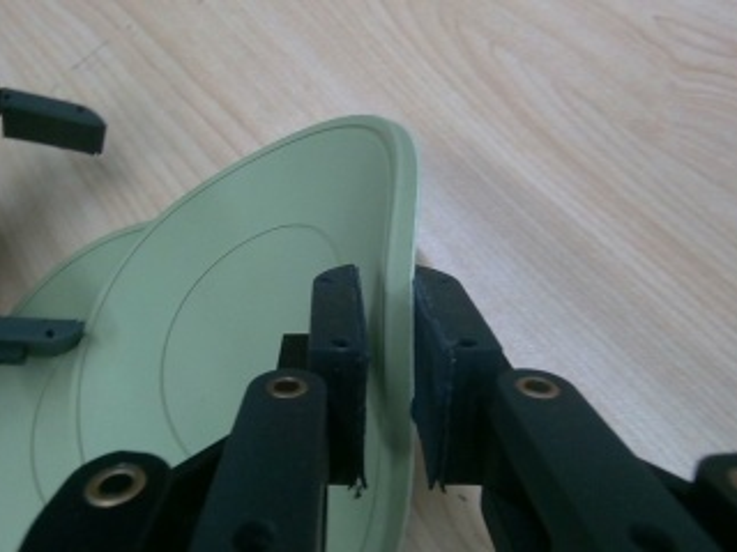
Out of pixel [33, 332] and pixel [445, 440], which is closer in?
pixel [445, 440]
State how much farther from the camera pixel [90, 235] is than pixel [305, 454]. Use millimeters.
approximately 165 mm
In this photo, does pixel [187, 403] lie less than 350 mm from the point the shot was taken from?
yes
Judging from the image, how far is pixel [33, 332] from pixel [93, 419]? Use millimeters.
approximately 37 mm
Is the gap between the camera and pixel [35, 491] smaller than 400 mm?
yes
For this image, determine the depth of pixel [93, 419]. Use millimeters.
approximately 174 mm
